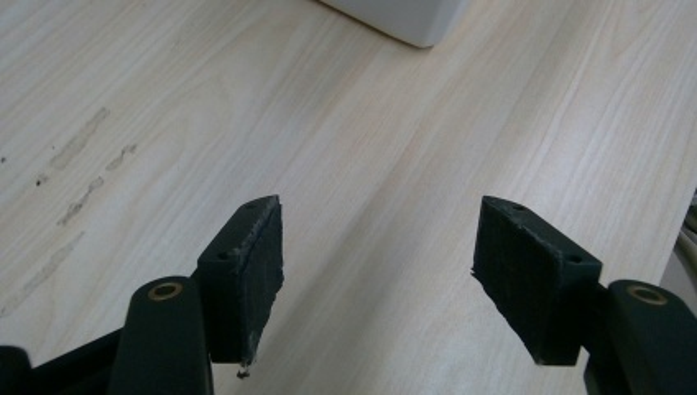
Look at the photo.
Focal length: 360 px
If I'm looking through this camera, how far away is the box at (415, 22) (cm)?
18.6 cm

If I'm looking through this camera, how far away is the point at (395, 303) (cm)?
17.0 cm

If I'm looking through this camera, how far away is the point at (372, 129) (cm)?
19.3 cm

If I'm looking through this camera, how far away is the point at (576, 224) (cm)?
18.5 cm

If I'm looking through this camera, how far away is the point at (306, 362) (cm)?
16.1 cm

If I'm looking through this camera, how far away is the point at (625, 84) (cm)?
20.8 cm

